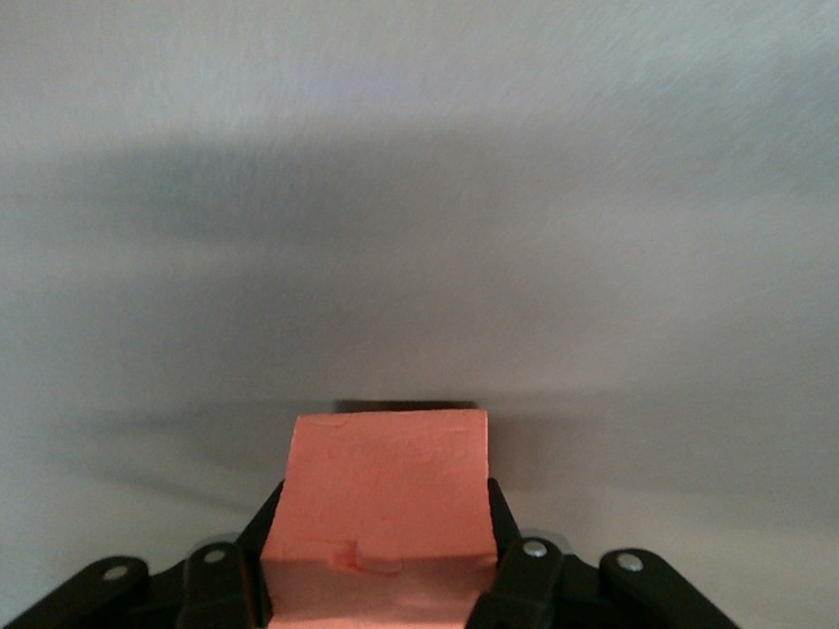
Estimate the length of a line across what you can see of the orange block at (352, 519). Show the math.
True size ≈ 5.5 cm
Opposite edges: (275, 519), (490, 519)
Size in pixels = 490 - 275 = 215 px
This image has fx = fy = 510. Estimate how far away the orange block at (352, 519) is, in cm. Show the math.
Distance = focal length × true size / size in pixels = 510 × 5.5 / 215 = 13.0 cm
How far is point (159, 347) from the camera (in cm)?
17.8
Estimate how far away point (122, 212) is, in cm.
16.3
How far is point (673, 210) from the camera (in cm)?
14.2
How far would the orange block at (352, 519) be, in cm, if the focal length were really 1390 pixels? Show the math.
Distance = focal length × true size / size in pixels = 1390 × 5.5 / 215 = 35.6 cm
